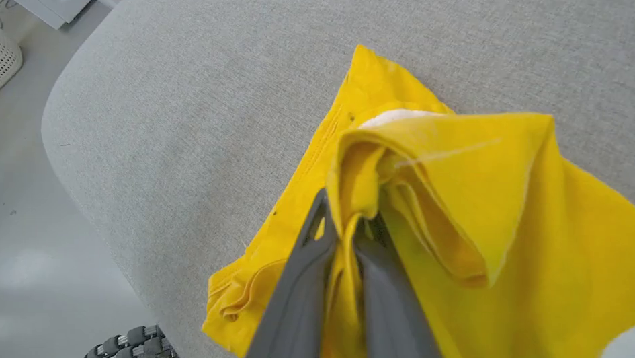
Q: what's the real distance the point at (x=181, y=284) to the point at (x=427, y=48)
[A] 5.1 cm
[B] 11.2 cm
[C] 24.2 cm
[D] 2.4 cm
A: C
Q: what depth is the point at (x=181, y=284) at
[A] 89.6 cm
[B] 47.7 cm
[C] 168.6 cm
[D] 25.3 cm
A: D
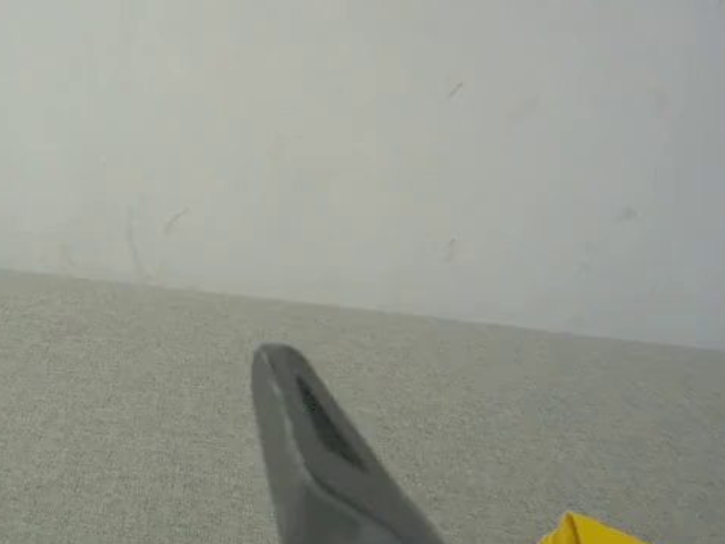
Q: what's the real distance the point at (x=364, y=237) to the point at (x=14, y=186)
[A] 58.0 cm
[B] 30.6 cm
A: B
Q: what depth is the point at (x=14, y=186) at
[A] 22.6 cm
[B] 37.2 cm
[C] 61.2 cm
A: C
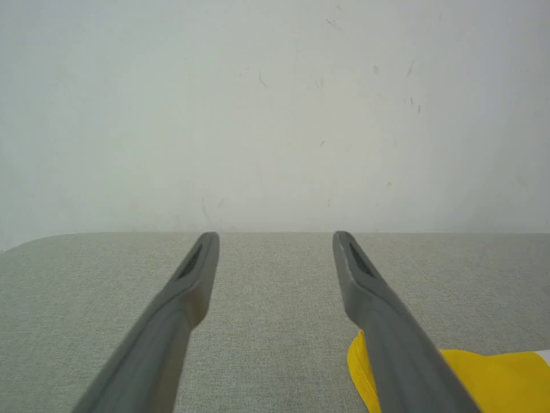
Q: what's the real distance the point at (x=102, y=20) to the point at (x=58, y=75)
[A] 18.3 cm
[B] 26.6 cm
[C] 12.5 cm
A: C
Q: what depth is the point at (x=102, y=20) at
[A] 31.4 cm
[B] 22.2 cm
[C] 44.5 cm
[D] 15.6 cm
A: C
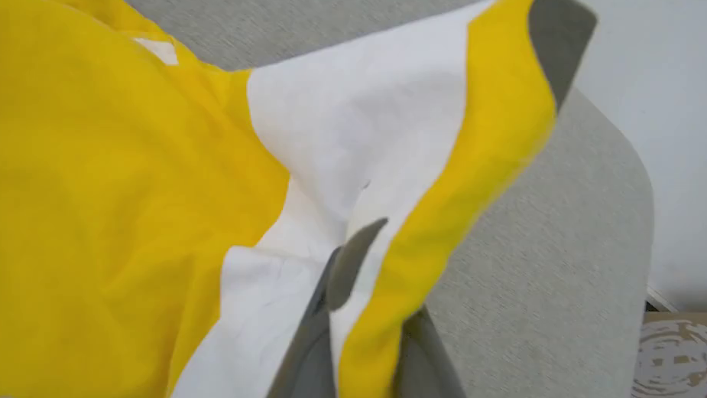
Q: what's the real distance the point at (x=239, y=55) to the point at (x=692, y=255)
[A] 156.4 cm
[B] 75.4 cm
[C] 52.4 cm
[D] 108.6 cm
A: B
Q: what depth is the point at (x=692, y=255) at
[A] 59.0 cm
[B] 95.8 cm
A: A
